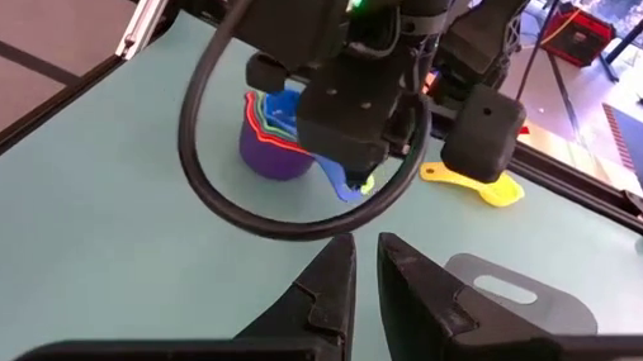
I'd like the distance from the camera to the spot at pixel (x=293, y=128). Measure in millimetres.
377 millimeters.
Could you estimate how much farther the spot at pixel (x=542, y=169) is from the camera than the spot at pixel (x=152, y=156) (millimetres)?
211 millimeters.
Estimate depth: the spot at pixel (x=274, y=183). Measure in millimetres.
423 millimeters.
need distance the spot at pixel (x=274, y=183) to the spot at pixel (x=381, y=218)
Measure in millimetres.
119 millimeters.
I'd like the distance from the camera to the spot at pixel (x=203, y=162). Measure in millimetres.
411 millimeters.
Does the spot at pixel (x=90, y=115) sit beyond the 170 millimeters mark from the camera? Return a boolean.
True
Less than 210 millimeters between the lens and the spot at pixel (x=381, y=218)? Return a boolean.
False
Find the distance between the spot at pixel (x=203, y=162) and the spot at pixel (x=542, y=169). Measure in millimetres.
488 millimeters.
